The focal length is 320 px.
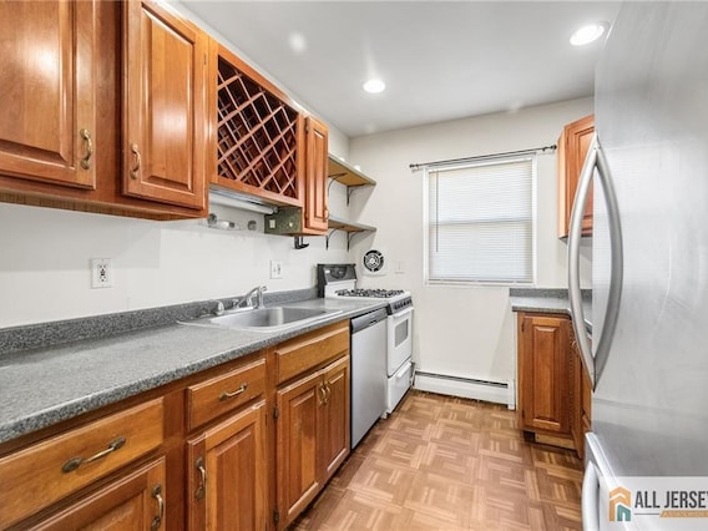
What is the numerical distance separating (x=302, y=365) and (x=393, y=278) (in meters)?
1.90

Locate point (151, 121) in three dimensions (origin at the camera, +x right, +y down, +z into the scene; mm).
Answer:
(-723, -516, 1151)

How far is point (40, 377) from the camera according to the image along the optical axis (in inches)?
32.6

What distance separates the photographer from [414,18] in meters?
1.69

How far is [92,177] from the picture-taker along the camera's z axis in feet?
3.25

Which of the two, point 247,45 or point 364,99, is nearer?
point 247,45

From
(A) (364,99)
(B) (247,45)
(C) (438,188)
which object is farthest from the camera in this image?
(C) (438,188)

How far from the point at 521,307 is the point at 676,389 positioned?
189 centimetres

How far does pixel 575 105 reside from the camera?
2.53 metres

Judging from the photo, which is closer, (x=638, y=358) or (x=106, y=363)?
(x=638, y=358)

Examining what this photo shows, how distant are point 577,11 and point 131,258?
252cm

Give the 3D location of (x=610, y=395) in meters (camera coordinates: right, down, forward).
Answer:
(0.56, 0.28, 0.68)

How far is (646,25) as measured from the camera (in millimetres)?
540

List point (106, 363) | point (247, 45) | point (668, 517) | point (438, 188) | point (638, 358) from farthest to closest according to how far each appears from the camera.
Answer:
point (438, 188) → point (247, 45) → point (106, 363) → point (638, 358) → point (668, 517)

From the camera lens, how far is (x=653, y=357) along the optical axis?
49cm

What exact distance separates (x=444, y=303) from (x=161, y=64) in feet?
8.66

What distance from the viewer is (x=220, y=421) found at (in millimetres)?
1062

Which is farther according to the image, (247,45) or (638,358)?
(247,45)

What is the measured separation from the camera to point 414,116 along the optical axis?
2.88 m

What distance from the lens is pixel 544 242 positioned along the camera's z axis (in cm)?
266

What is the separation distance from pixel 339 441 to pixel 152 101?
1809 millimetres

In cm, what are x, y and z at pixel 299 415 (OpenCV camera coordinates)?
(-24, 68, 144)

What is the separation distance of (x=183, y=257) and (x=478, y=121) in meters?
2.67
